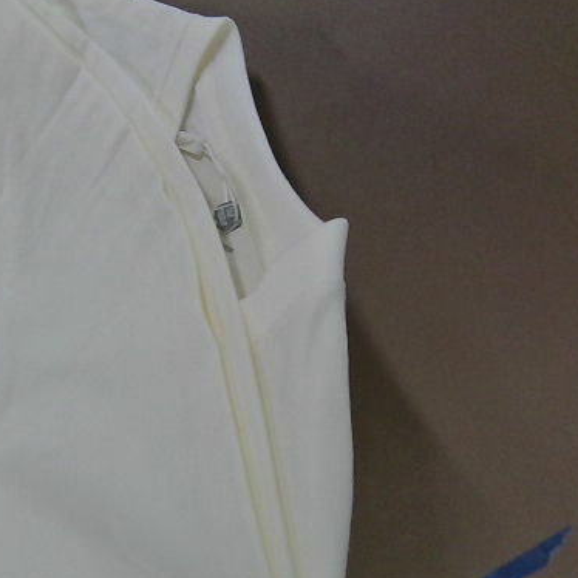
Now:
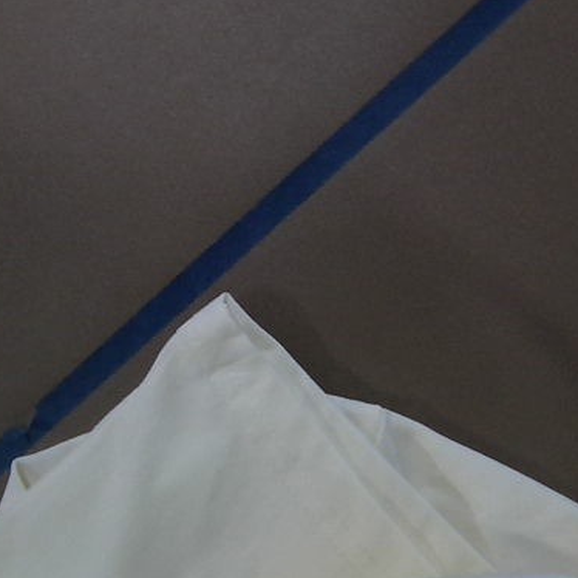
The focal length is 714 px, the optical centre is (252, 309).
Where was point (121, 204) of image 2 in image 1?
out of view
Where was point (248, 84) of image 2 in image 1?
out of view
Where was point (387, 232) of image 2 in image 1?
out of view
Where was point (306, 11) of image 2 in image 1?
out of view
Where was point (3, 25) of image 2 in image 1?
out of view
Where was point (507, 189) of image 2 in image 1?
out of view
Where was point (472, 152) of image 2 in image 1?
out of view
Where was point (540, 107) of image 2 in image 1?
out of view
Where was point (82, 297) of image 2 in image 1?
out of view
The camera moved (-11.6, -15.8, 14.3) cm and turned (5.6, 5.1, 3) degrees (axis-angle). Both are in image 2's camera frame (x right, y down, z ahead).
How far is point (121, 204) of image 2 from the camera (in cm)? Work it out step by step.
Same point in image 1: out of view, so can't triangulate
Estimated depth ~ 24.0 cm
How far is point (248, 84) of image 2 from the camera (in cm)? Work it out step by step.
Same point in image 1: out of view, so can't triangulate
Estimated depth ~ 23.5 cm
